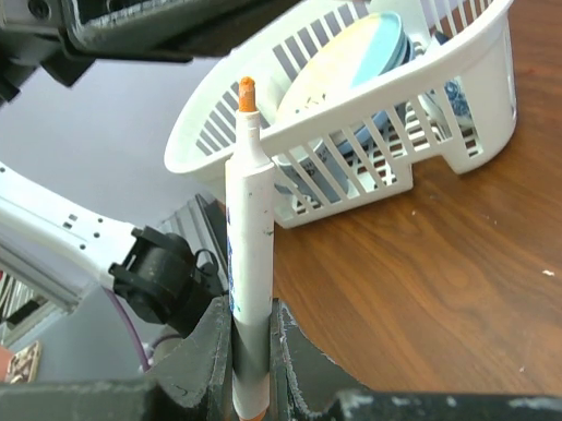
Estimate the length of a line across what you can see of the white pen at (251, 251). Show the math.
Real span ≈ 1.2 cm
Edges: (228, 251), (273, 251)
Span in the image = 273 − 228 = 45 px
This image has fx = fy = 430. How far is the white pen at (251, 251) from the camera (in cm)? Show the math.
Distance = focal length × real span ÷ span in the image = 430 × 1.2 ÷ 45 = 11.5 cm
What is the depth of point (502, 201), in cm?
41.6
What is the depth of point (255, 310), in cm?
12.1
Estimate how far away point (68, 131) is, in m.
0.653
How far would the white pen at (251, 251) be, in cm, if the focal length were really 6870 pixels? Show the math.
Distance = focal length × real span ÷ span in the image = 6870 × 1.2 ÷ 45 = 183.2 cm
